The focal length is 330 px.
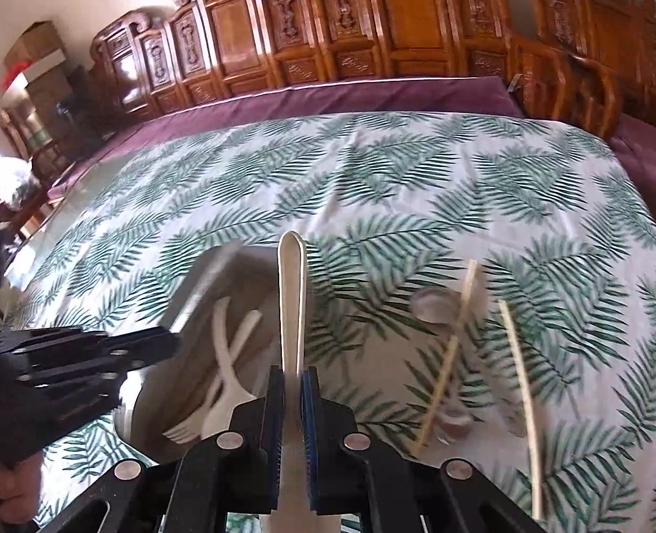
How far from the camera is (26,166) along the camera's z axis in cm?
117.1

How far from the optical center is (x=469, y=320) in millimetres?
272

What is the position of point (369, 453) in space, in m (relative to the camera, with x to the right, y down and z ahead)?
(0.011, 0.046, 0.072)

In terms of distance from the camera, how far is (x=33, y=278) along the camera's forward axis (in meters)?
0.49

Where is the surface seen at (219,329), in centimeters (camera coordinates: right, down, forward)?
(-9.9, 5.7, 28.6)

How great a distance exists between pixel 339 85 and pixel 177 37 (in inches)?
32.75

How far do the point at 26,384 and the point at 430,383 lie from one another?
0.28 meters

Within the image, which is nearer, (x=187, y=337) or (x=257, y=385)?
(x=257, y=385)

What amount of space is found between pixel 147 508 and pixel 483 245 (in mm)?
352

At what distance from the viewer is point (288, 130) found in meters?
0.59

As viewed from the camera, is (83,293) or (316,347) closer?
(316,347)

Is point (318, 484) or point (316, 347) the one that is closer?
point (318, 484)

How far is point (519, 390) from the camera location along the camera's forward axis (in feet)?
0.72

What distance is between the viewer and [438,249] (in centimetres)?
33.3

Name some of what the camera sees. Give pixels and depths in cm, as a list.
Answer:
- tray [199, 284]: 31.2 cm
- white plastic spoon [292, 300]: 13.6 cm

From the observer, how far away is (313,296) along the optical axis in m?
0.32

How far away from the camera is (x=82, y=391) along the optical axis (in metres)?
0.12

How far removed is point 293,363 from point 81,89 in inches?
89.30
